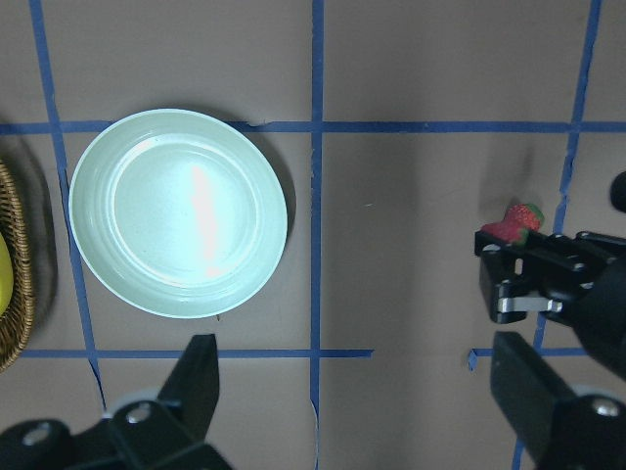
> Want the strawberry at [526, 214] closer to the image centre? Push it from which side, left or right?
Right
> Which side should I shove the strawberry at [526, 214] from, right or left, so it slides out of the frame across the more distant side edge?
Right
